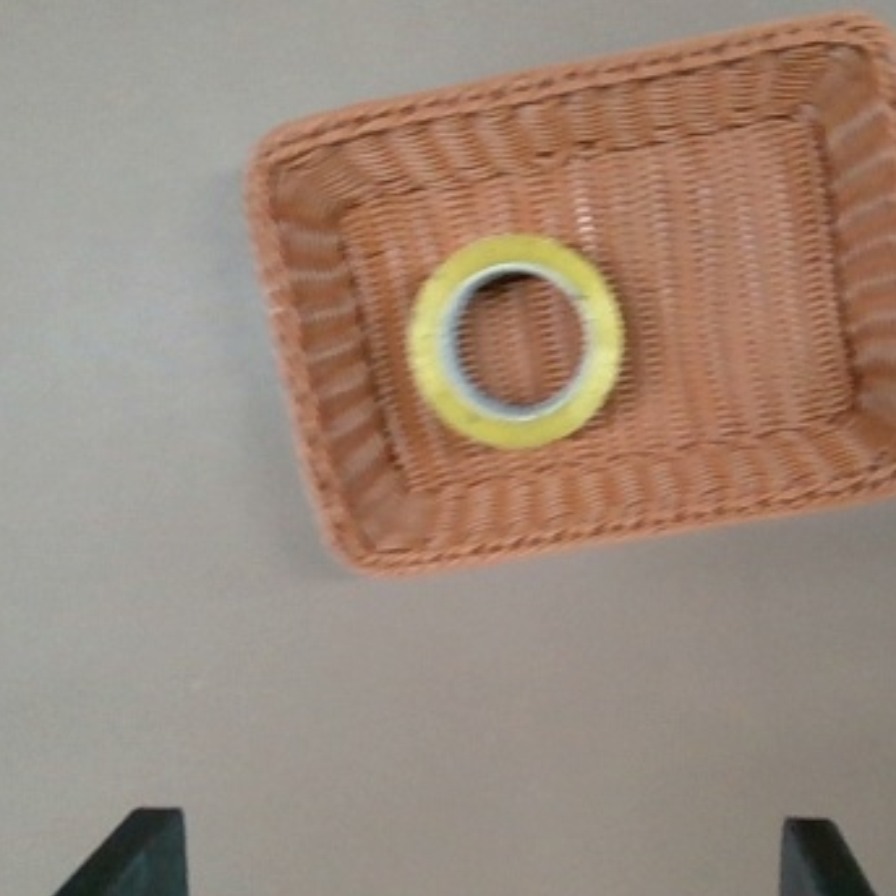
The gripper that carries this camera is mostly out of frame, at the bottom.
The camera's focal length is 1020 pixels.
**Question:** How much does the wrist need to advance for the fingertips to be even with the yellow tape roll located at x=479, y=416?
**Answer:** 0.385 metres.

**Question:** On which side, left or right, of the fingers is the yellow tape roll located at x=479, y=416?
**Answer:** Left.

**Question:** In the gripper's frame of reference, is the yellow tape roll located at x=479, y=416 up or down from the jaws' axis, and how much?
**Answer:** 0.069 metres up.

